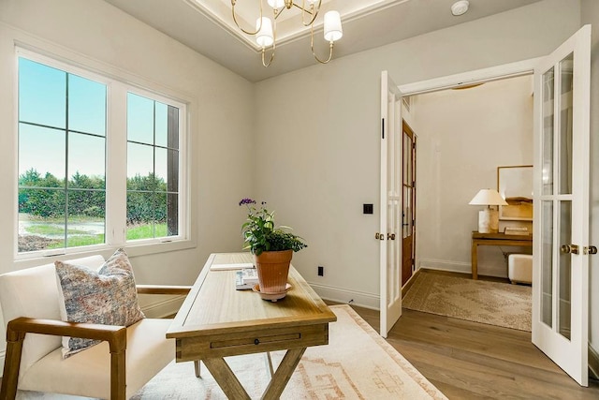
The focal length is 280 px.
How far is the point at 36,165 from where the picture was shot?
2.05 m

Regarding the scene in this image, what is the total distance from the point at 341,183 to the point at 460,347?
1907mm

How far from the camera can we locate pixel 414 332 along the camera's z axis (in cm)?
258

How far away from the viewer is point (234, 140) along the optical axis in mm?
3654

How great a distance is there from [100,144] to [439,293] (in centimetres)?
407

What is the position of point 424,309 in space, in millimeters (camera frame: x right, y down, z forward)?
(1373, 1203, 3123)

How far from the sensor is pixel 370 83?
312 cm

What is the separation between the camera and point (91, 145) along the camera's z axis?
2344 mm

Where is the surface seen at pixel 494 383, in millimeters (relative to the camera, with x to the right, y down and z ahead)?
(1262, 1187, 1839)

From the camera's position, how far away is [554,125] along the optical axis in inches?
85.6

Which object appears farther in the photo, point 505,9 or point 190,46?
point 190,46

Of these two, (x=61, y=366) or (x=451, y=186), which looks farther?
(x=451, y=186)

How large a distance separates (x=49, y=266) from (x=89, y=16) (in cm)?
195

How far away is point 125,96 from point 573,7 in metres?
3.75

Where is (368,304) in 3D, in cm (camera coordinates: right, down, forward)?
(75, 115, 311)

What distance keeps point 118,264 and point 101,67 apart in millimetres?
1684

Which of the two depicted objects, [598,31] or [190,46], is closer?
[598,31]

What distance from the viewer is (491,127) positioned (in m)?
4.75

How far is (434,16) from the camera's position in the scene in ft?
8.32

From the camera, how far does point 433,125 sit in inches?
203

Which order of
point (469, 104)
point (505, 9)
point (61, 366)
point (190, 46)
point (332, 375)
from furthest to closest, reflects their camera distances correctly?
point (469, 104), point (190, 46), point (505, 9), point (332, 375), point (61, 366)

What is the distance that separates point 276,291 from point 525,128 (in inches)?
203

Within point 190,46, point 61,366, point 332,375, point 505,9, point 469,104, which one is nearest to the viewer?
point 61,366
